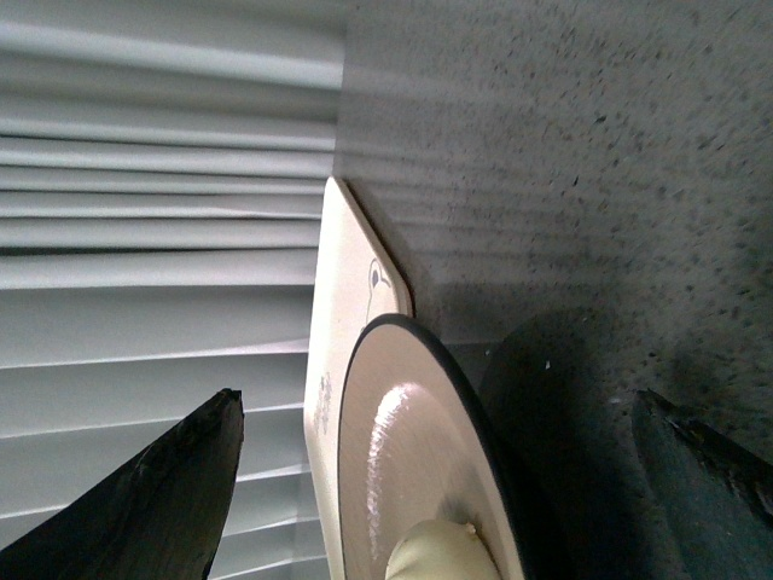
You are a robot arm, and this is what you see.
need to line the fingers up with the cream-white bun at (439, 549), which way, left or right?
right
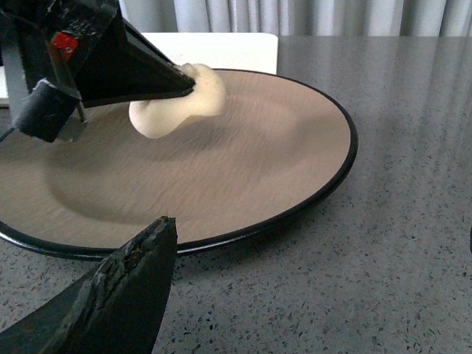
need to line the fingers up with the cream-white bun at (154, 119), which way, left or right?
left
